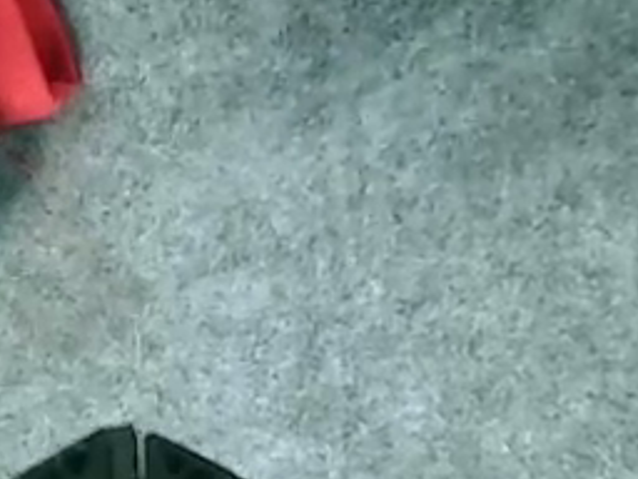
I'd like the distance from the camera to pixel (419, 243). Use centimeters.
19.3 cm
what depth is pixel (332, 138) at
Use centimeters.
18.8 cm
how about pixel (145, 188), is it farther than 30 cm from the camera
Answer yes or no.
No
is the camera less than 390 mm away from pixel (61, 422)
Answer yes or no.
Yes
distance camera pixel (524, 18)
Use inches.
7.2 in
